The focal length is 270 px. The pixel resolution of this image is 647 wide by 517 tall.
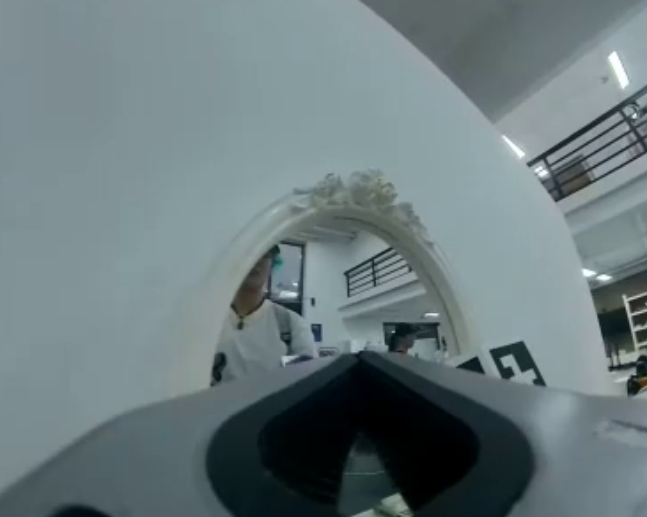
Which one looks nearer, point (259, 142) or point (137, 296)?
point (137, 296)

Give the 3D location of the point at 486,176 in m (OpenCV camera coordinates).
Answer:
(0.605, -0.299, 0.858)

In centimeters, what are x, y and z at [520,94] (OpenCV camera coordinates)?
(296.8, -244.7, 298.0)

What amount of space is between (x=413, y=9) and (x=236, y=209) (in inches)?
171.78

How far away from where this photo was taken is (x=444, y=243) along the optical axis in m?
0.55

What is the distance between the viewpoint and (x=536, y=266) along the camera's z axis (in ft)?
2.70

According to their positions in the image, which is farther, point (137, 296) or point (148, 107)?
point (148, 107)

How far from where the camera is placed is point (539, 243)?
0.93m

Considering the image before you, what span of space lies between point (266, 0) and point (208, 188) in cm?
72.8

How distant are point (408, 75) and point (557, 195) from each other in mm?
3531

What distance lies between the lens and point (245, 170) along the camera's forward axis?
38.6cm

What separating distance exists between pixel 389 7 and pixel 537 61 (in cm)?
233.6

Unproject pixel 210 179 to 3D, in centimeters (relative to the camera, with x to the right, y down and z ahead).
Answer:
(-16.1, -10.8, 35.5)

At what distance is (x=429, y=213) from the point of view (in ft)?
1.86

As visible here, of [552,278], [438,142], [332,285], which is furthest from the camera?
[332,285]

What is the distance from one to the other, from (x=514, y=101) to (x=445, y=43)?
1413 millimetres

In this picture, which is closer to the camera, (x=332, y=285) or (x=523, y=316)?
(x=523, y=316)

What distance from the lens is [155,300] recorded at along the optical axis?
0.28m

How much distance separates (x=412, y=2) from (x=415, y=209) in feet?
13.54

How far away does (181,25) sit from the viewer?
419 millimetres

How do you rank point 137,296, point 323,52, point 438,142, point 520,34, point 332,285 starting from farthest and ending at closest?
point 332,285
point 520,34
point 438,142
point 323,52
point 137,296

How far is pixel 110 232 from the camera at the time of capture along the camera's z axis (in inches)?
10.96

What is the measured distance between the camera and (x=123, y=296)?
26.9 centimetres
